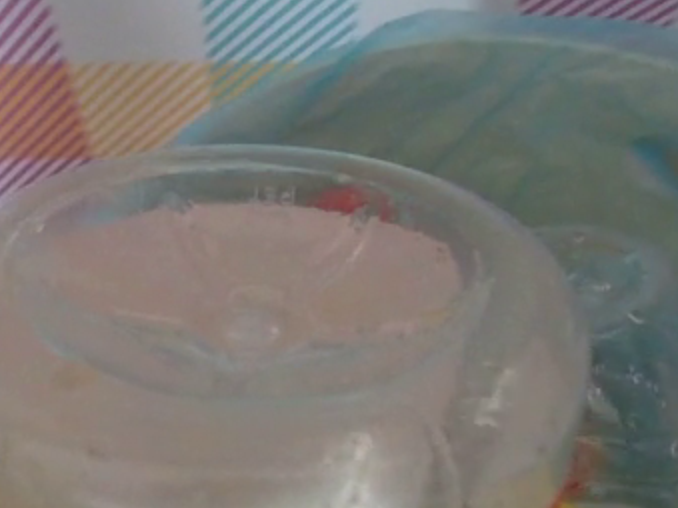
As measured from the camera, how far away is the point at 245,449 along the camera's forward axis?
60mm

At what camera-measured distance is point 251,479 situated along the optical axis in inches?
2.27

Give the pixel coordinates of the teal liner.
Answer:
(603, 141)

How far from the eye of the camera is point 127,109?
0.50 metres

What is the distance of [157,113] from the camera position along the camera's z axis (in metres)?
0.50

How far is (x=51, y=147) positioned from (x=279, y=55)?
0.18 meters

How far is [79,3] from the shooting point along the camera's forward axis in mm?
428

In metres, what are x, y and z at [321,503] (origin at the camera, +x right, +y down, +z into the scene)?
(-0.001, 0.018, 0.057)

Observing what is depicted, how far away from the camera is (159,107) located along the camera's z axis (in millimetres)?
495

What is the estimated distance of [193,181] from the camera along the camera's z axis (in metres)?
0.11

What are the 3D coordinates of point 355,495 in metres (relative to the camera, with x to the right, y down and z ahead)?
(0.001, 0.018, 0.058)

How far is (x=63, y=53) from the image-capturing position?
456mm
